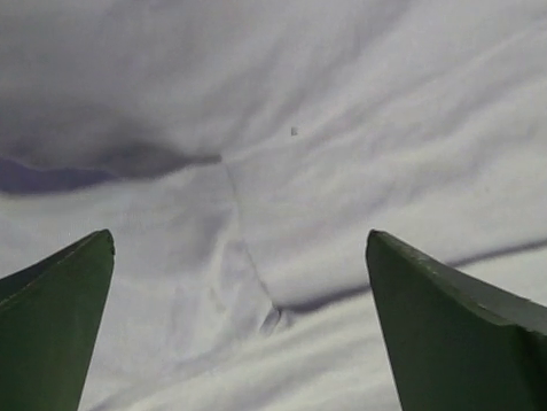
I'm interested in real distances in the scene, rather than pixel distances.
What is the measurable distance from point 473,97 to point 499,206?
0.070 meters

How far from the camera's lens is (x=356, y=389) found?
0.293m

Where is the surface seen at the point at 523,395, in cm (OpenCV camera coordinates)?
(3.7, 2.8, 7.1)

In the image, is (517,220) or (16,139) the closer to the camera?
(16,139)

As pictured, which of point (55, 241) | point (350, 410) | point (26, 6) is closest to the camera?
point (26, 6)

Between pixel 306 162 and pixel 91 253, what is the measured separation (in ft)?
0.383

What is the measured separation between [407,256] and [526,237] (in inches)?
7.76

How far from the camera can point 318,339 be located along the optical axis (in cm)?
26.6

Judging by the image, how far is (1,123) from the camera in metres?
0.170

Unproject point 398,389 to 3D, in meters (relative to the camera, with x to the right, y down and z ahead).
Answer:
(0.034, 0.050, 0.127)

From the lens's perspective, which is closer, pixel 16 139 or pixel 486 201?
pixel 16 139

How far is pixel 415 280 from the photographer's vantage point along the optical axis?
113mm

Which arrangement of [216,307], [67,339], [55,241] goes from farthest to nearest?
[216,307]
[55,241]
[67,339]

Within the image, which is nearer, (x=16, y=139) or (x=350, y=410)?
(x=16, y=139)

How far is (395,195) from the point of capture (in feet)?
0.784

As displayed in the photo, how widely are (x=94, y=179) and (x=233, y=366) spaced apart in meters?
0.133

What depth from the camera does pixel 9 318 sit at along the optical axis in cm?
8.3

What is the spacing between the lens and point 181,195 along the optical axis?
0.205m

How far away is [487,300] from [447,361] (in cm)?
1.6

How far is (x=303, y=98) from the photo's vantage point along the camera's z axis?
202 mm

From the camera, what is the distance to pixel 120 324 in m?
0.225

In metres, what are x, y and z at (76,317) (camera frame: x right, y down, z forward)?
(-0.052, 0.030, 0.116)

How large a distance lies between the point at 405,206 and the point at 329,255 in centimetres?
4.8
